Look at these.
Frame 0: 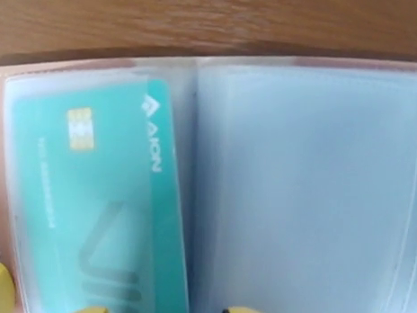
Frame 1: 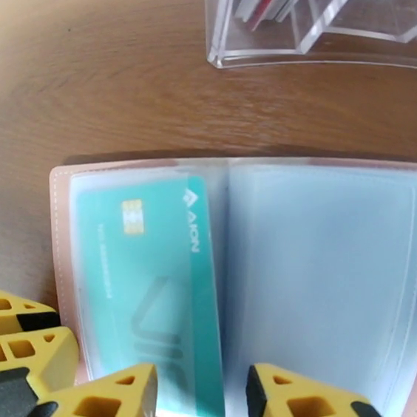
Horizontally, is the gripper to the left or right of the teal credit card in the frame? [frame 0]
Right
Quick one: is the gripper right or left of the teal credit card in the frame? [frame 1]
Right
